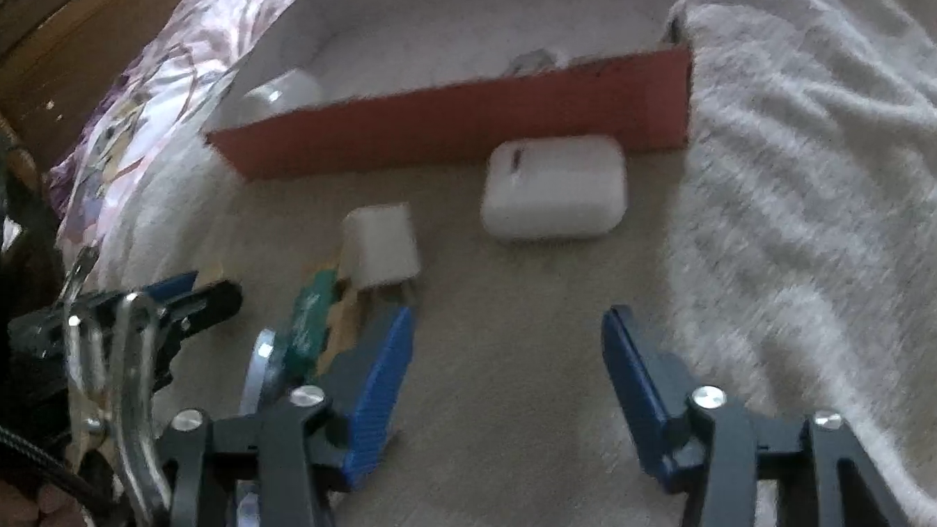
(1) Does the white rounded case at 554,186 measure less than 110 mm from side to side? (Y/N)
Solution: Y.
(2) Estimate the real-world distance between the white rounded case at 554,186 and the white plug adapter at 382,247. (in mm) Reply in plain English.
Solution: I get 68 mm.
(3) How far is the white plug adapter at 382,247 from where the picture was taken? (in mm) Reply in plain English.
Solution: I'd say 155 mm.
